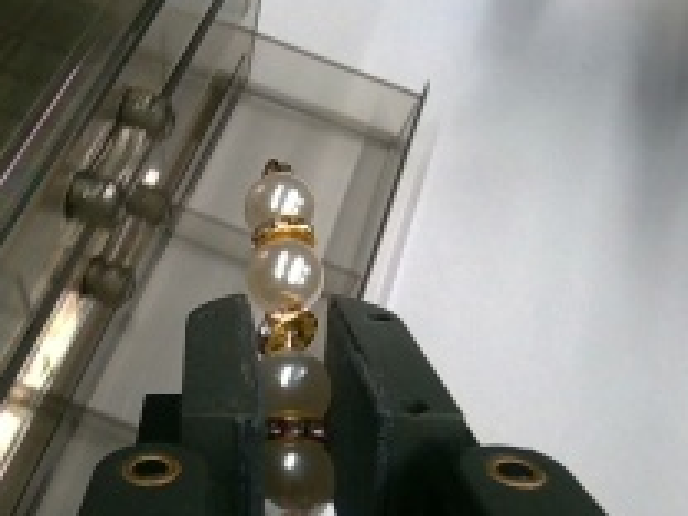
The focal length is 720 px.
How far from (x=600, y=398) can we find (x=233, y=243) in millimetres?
133

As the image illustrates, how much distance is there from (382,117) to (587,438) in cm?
13.1

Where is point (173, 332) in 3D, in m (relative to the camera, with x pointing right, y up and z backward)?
(-0.055, -0.024, -0.224)

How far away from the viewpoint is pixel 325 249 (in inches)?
9.97

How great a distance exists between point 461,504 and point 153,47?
5.20 inches

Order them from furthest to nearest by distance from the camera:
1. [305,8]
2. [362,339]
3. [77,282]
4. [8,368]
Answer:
[305,8] → [77,282] → [8,368] → [362,339]

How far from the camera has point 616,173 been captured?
12.02 inches

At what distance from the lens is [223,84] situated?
0.27 meters

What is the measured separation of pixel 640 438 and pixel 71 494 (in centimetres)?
18.0

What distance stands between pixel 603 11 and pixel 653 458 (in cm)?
20.8

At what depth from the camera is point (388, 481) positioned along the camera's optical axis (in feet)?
0.24

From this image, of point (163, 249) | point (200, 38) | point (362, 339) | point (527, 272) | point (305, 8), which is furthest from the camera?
point (305, 8)

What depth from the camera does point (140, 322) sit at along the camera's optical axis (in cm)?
22.3

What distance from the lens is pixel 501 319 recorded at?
0.26m

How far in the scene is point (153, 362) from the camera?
0.711 ft

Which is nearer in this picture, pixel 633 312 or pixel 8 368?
pixel 8 368

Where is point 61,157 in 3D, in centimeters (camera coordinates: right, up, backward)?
(-5.4, 1.9, -13.2)

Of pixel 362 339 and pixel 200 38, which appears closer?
pixel 362 339

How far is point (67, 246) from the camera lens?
0.15 metres

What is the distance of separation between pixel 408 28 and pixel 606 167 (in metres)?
0.10

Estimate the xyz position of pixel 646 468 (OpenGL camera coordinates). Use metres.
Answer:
(0.095, -0.067, -0.241)

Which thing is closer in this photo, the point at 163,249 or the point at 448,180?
the point at 163,249

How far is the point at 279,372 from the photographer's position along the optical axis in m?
0.09
